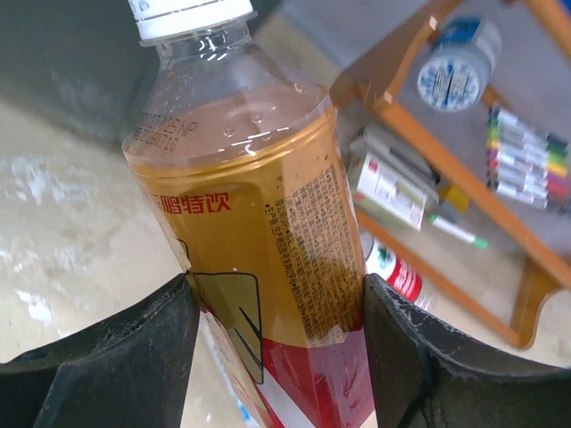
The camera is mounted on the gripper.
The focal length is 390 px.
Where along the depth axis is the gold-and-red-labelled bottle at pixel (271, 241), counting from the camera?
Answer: 105 millimetres
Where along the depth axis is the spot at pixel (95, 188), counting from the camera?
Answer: 385 millimetres
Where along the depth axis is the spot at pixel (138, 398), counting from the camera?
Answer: 88 millimetres
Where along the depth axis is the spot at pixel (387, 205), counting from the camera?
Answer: 478 millimetres
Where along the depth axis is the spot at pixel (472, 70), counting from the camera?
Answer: 339 millimetres
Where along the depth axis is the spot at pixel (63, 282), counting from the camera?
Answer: 361 millimetres
